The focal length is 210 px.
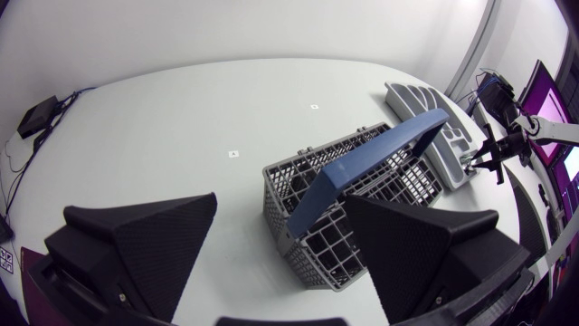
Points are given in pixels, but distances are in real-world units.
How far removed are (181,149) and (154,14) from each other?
0.41 metres

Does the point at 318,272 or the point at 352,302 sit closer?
the point at 318,272

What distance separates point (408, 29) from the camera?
2.142ft

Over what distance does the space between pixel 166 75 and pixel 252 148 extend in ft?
1.27

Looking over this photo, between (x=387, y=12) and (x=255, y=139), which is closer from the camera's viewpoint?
(x=255, y=139)

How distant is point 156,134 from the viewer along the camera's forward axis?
38.0 centimetres

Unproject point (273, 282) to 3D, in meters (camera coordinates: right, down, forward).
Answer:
(-0.010, 0.187, 0.240)

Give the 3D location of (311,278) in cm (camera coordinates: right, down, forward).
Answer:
(3.4, 14.4, 19.1)

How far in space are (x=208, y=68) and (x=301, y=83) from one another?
28.4 centimetres

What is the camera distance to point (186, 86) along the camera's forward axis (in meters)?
0.49

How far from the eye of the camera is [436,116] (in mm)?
167

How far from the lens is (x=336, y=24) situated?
59.8 cm

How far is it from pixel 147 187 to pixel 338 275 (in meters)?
0.33

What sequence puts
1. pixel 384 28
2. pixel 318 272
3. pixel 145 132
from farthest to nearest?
pixel 384 28, pixel 145 132, pixel 318 272

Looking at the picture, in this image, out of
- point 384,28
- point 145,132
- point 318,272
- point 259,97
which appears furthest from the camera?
point 384,28

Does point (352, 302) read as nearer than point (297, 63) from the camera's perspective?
Yes

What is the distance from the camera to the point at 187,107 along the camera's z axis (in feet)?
1.45

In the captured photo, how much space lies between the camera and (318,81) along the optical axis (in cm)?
57.5

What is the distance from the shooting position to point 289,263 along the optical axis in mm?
248

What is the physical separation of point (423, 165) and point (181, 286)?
31.7 cm

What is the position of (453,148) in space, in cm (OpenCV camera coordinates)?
(51.7, 0.1, 45.4)

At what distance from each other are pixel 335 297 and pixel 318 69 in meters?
0.61

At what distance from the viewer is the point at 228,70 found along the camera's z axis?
56.0 centimetres
